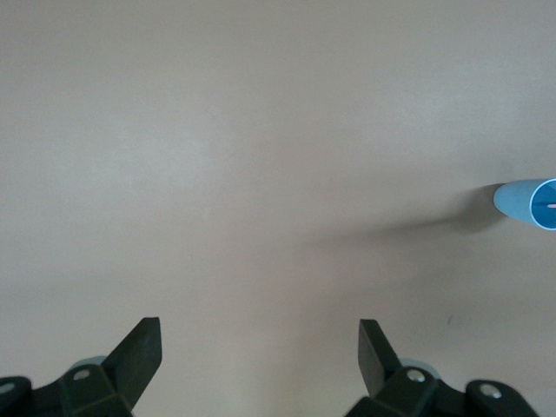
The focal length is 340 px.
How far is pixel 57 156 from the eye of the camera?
569mm

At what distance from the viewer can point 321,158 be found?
580 mm

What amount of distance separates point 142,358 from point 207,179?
1.536 ft

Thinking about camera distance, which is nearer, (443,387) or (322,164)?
(443,387)

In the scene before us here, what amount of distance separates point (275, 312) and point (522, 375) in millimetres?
497

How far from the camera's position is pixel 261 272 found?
23.88 inches

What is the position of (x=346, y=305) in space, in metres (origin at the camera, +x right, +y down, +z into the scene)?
(0.121, 0.171, 0.619)

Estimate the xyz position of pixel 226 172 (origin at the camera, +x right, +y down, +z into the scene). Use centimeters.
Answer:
(-9.4, -6.8, 58.0)

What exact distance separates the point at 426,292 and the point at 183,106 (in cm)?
54.3

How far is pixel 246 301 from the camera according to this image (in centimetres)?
61.4

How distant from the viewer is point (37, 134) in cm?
56.3

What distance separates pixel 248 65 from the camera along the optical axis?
0.555 meters

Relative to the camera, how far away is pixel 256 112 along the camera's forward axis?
22.30 inches

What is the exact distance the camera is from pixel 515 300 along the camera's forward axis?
2.052 feet

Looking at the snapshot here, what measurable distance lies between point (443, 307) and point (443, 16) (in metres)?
0.508

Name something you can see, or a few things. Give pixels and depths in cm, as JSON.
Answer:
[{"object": "cup", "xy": [526, 202], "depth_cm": 50.5}]

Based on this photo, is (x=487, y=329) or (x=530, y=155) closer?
(x=530, y=155)
